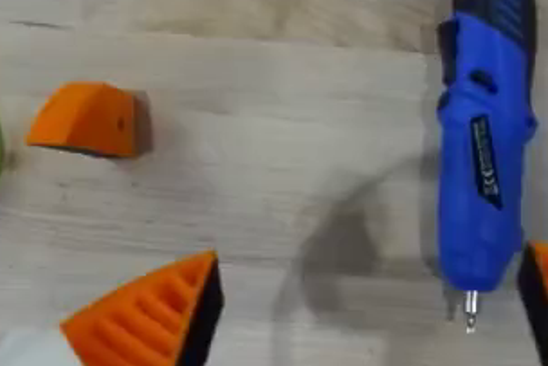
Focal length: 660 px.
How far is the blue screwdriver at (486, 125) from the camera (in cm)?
36.4
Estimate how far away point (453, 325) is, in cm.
40.2
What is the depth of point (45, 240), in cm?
41.2
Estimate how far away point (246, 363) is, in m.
0.408
